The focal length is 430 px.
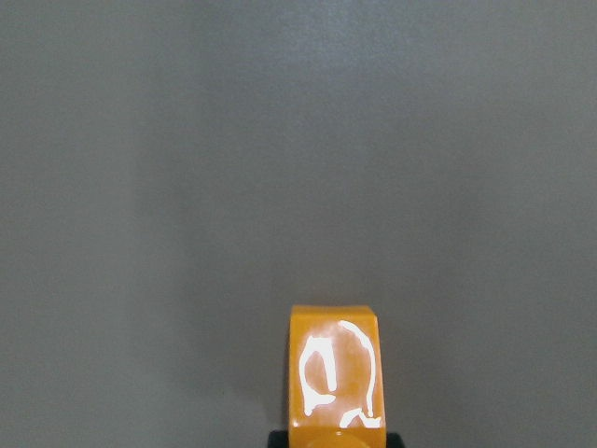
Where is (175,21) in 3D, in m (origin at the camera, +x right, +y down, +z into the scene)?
(-0.052, -0.085, 0.181)

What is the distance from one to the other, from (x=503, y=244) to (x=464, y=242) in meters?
0.02

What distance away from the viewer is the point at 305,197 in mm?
179

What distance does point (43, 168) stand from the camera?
18.1 cm

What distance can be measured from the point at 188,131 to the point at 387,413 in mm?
143

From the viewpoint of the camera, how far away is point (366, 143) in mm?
179

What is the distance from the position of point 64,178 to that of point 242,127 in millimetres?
77

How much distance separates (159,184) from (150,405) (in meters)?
0.09

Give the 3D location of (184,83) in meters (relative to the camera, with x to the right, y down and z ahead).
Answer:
(-0.048, -0.058, 0.180)

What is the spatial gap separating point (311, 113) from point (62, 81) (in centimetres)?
10.5

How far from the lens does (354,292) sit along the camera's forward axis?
0.18 meters

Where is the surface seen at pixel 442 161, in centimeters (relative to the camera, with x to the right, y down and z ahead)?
(5.9, -2.5, 17.8)

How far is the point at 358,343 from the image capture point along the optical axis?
14.9 cm

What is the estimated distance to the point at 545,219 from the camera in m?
0.18

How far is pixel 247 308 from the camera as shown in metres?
0.18

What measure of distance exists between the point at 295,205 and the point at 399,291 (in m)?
0.06

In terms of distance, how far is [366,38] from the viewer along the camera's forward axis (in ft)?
0.59

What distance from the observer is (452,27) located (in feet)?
0.59
